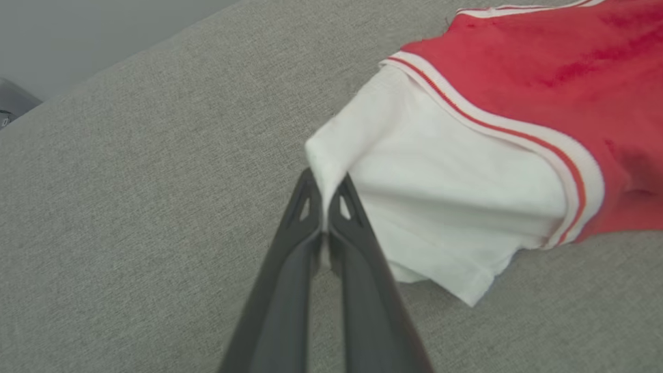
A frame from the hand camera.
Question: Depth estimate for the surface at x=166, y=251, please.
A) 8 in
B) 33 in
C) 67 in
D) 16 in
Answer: A

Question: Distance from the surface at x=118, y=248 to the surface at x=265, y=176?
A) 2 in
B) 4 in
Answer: B

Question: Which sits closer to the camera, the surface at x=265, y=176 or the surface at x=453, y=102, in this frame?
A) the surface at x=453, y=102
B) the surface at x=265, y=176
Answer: A

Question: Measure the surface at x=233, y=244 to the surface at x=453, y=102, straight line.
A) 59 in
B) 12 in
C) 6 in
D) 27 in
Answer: C

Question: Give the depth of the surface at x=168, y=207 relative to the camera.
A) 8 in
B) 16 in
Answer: A

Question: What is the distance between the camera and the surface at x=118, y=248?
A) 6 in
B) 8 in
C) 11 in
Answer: B

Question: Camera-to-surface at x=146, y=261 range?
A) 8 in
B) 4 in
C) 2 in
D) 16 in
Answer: A

